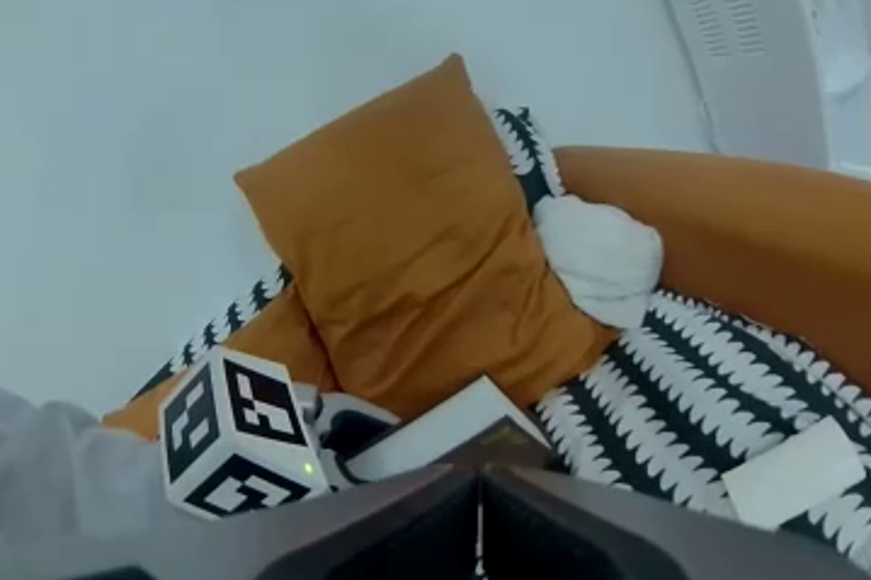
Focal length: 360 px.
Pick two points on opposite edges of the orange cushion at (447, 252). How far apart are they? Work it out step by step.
Actual span ≈ 32.8 cm
Edge pixels: (315, 325), (524, 211)
Span in the image = sqrt((524 - 315)^2 + (325 - 211)^2) = 238 px
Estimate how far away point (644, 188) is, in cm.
41.2
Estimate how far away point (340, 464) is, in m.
0.237
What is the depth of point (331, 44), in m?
0.505
